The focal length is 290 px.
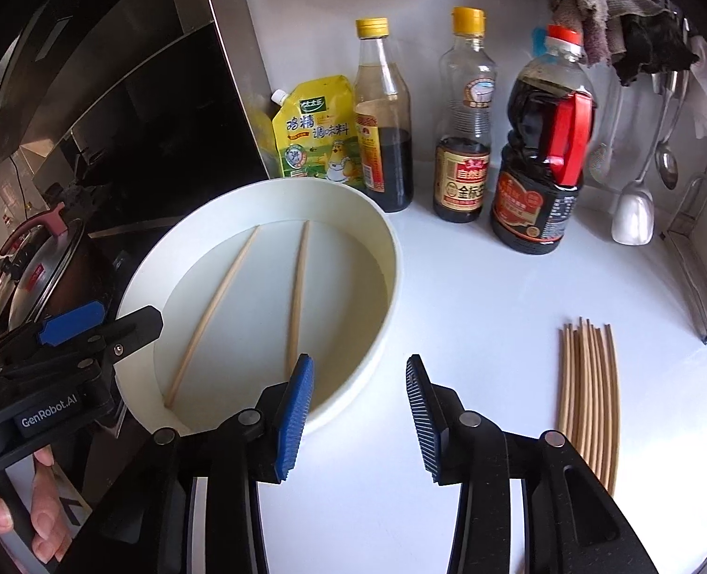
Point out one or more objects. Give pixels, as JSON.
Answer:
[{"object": "white spoon", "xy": [632, 212]}, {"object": "basin", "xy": [392, 278]}, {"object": "wire rack", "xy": [705, 259]}]

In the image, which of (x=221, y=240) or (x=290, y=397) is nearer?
(x=290, y=397)

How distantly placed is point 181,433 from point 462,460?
22.5 cm

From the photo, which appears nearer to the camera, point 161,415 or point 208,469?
point 208,469

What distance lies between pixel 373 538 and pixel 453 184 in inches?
13.93

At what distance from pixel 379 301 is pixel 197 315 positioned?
0.195 meters

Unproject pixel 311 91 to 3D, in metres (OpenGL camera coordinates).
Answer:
(-0.058, 0.268, -0.326)

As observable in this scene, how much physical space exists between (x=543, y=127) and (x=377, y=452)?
0.324 meters

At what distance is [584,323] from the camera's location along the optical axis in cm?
23.1

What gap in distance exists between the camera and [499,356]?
233mm

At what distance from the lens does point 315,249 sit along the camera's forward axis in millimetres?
312

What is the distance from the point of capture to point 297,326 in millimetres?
255

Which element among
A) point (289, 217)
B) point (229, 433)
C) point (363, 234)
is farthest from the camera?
point (289, 217)

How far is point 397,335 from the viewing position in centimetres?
26.3

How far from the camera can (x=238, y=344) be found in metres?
0.252

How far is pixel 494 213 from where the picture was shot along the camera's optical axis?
312mm

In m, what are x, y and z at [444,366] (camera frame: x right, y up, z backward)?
(0.080, -0.069, -0.237)

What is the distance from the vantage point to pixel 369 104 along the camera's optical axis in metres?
0.262
